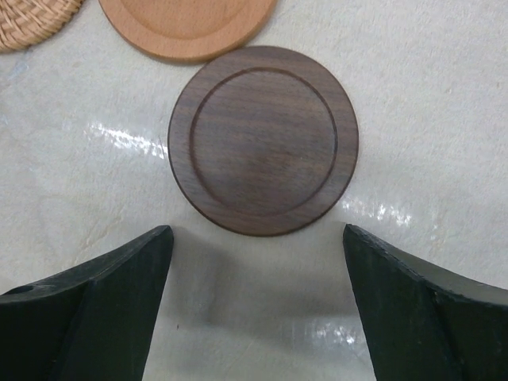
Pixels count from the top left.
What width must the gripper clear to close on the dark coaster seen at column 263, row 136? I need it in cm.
9 cm
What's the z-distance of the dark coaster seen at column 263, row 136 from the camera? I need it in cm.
15 cm
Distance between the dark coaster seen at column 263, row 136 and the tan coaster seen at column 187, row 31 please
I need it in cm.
6 cm
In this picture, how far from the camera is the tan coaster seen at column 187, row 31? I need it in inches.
6 in
